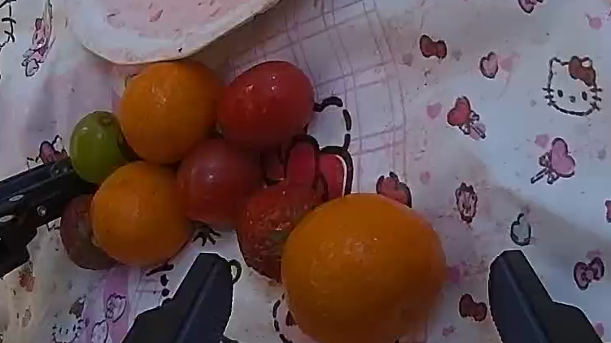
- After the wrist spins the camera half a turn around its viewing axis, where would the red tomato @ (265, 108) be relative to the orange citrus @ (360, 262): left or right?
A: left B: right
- B
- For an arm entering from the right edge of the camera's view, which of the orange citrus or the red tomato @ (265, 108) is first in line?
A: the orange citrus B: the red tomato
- A
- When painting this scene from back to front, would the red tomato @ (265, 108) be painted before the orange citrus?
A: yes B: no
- A
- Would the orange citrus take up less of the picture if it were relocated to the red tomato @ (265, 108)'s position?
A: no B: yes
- B
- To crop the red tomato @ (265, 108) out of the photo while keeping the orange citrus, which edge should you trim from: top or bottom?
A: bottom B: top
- B
